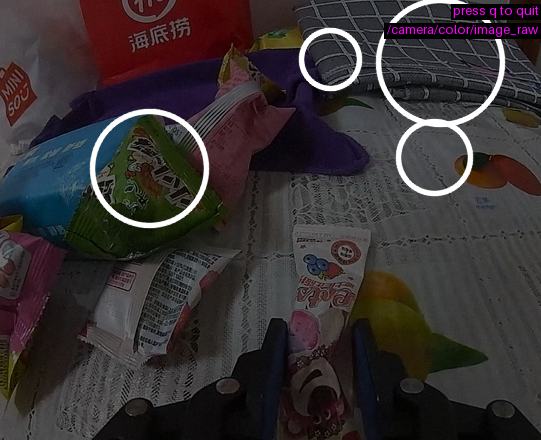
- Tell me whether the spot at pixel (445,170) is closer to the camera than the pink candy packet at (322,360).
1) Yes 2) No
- 2)
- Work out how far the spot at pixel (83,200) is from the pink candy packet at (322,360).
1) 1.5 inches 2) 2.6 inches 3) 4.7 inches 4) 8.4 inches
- 3)
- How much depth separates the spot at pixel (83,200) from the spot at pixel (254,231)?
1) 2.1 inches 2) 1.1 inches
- 1)
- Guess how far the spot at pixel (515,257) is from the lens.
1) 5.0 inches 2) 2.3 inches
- 1)
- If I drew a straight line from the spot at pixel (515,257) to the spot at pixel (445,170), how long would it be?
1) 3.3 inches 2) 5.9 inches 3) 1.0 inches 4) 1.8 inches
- 1)
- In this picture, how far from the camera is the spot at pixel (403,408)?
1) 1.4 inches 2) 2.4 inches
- 2)
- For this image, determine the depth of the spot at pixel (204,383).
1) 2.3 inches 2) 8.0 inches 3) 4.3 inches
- 3)
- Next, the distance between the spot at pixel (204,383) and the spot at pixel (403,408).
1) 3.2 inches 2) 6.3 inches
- 1)
